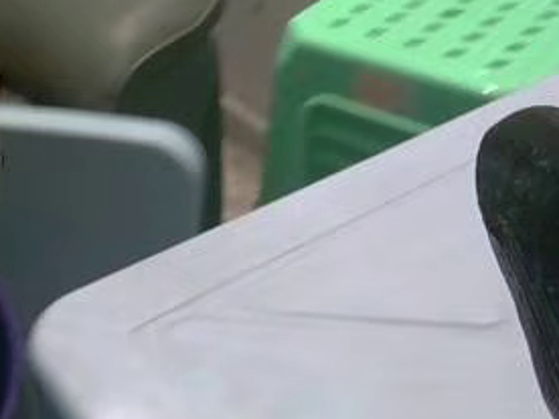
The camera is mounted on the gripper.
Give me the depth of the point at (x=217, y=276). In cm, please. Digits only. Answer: 29.2
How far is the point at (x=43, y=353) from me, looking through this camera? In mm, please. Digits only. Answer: 262
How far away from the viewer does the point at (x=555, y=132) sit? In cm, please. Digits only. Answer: 9.6
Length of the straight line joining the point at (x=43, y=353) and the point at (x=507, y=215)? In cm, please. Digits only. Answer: 19.6
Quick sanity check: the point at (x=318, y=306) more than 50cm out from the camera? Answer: No.
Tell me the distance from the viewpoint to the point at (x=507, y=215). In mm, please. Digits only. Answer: 101
